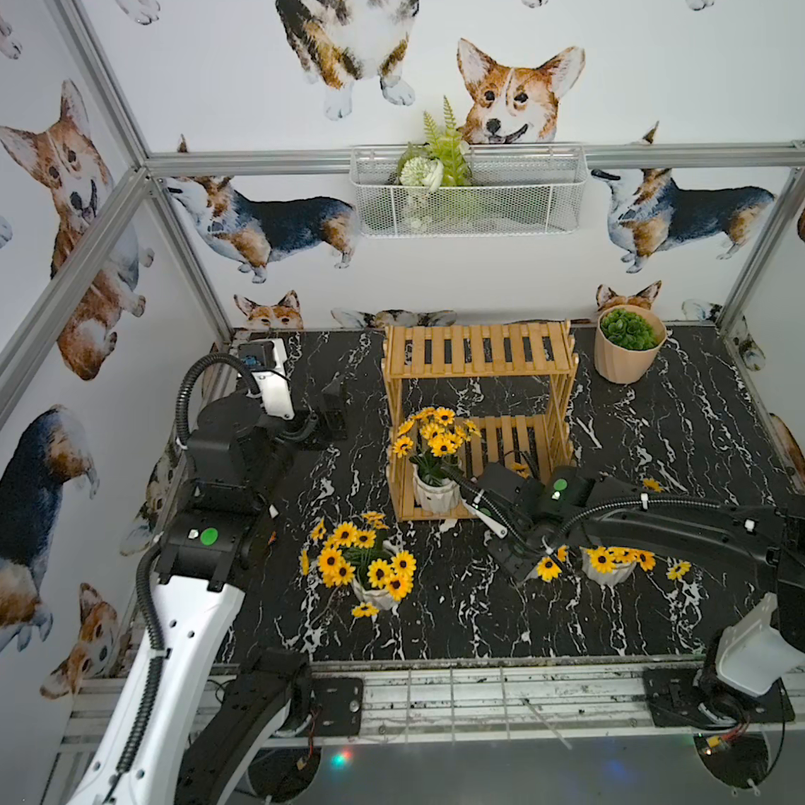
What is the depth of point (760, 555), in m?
0.455
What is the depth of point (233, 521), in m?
0.489
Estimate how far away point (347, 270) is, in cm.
114.9
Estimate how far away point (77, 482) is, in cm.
76.5
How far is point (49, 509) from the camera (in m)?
0.713
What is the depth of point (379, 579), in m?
0.742
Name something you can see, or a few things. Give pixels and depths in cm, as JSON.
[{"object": "tan pot green plant", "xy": [628, 338], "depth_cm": 106.4}, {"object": "aluminium front rail", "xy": [394, 703], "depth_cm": 76.4}, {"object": "green fern white flower", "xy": [440, 161], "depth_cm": 83.4}]
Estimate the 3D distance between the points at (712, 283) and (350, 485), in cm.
91.1
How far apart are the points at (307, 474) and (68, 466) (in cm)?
37.2
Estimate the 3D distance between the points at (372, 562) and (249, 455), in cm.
33.0
